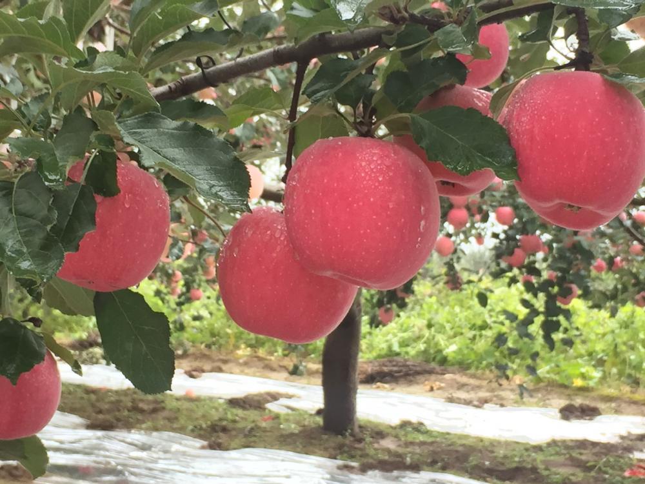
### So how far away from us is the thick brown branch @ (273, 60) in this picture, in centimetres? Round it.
67 centimetres

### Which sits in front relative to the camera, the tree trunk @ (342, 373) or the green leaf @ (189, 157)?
The green leaf

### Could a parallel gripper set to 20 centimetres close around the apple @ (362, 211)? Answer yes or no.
Yes

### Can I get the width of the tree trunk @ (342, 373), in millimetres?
86 millimetres

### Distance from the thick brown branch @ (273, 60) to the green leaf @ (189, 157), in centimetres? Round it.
15 centimetres

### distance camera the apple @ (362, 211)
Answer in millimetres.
597 millimetres

